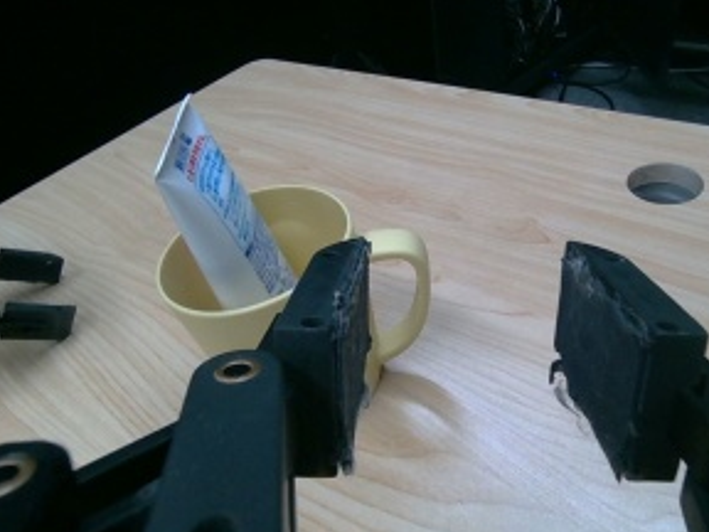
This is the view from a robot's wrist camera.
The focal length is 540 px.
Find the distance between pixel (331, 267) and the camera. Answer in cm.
around 9.6 cm
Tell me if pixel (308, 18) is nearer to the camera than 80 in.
yep
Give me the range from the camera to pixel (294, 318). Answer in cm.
around 7.8 cm
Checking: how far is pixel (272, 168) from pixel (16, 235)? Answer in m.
around 0.236 m
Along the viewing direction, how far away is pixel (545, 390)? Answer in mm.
around 260 mm
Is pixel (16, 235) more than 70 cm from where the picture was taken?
nope
